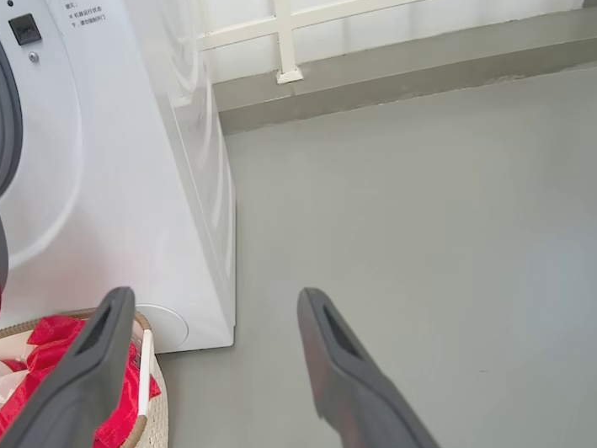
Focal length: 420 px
Query: How far does the washing machine @ <136, 182> lie from the point of view of this shot?
Result: roughly 40.4 centimeters
Query: How far does pixel <167, 77> lie from the point of view of this shot?
Result: roughly 39.0 centimeters
Query: How far does pixel <566, 188> lie from the point of view of this shot?
Result: roughly 75.7 centimeters
Query: How far does pixel <573, 18> lie from the point of view of this shot?
Result: roughly 121.5 centimeters
Query: How far does pixel <274, 333> lie from the point of view of this shot?
Result: roughly 59.7 centimeters
Query: How far does pixel <500, 150> lie from the point of view of this shot?
Result: roughly 87.7 centimeters
Query: Is pixel <170, 337> or pixel <261, 34> the nearer one?
Result: pixel <170, 337>
